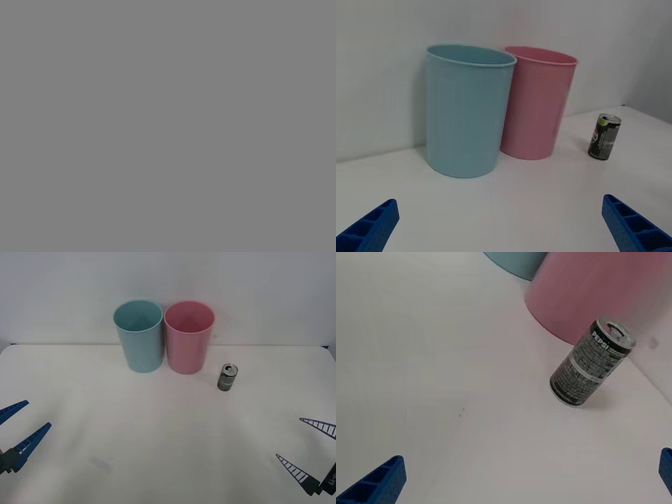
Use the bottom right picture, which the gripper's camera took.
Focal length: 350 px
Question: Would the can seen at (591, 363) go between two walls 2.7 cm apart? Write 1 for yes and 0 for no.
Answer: 0

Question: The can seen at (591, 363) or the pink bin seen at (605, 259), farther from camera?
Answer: The pink bin.

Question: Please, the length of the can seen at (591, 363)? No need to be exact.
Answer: 11 cm.

